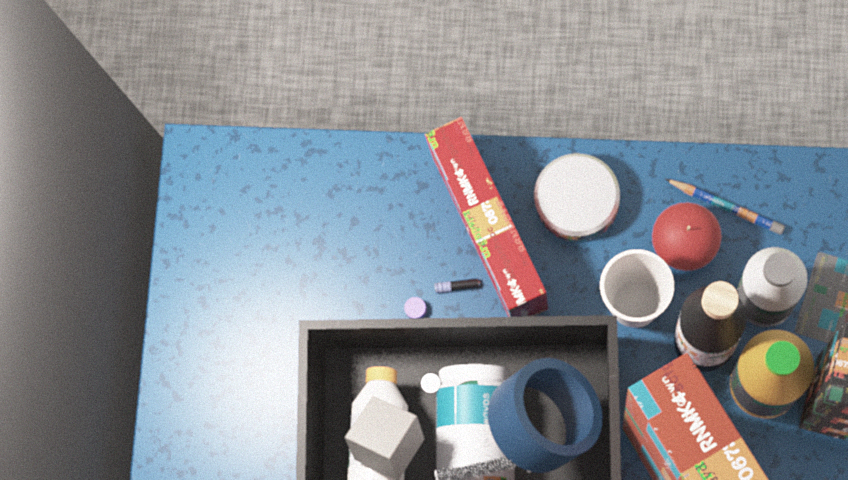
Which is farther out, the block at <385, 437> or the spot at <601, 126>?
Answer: That's the spot at <601, 126>.
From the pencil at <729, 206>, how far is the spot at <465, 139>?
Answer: About 28 centimeters apart.
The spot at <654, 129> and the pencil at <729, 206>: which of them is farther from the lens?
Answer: It would be the spot at <654, 129>.
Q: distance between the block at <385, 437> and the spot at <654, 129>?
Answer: Estimated: 125 centimeters.
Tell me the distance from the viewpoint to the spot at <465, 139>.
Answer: 173 centimeters or so.
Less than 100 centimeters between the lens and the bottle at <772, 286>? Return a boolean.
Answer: False
